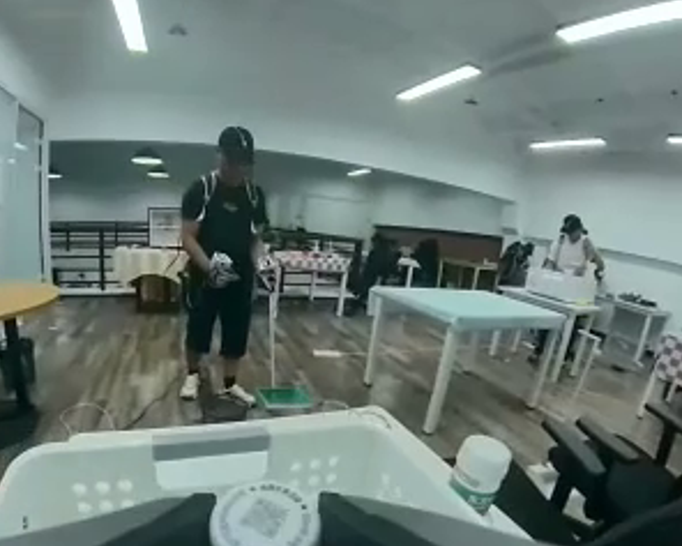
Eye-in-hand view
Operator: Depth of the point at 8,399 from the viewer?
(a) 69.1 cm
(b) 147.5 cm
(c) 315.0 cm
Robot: (b) 147.5 cm
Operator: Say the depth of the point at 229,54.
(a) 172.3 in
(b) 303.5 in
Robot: (a) 172.3 in
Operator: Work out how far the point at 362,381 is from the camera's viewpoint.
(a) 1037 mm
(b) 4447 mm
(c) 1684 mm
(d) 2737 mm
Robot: (d) 2737 mm
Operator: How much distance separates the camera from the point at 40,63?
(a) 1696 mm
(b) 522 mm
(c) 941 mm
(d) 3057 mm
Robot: (d) 3057 mm
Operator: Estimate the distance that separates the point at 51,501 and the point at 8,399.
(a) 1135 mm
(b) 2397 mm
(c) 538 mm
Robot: (b) 2397 mm
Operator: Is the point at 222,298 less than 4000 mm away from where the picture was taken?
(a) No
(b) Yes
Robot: (b) Yes
